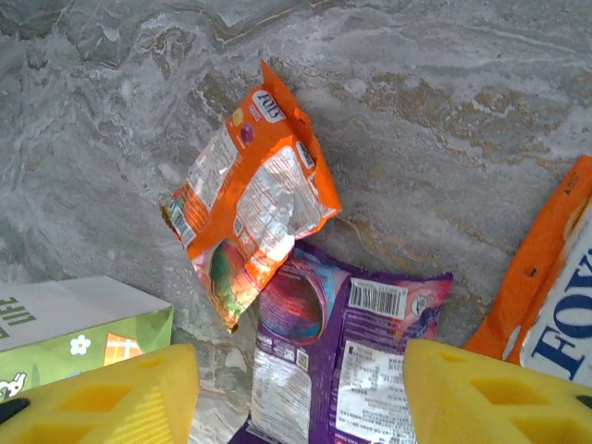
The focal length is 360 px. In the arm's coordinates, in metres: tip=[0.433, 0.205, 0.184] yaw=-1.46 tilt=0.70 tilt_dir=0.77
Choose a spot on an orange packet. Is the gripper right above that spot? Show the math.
Orange packet: at (250, 203)
Where the gripper would land: (404, 301)
Error right in the picture ≈ -0.096 m
Error up in the picture ≈ 0.062 m
Picture right, in the arm's axes = (cos(yaw), sin(yaw)) = (cos(-1.46), sin(-1.46)) = (0.111, -0.994)
Picture up, in the arm's axes = (-sin(yaw), cos(yaw)) = (0.994, 0.111)
Move = error right · picture right + error up · picture up = -0.096 · (0.111, -0.994) + 0.062 · (0.994, 0.111) = (0.051, 0.102) m
New position = tip + move = (0.433, 0.205) + (0.051, 0.102) = (0.484, 0.307) m
Length of the move = √(0.051² + 0.102²) = 0.114 m
Lined up (within 0.02 m)? 0.114 ≥ 0.02, so no
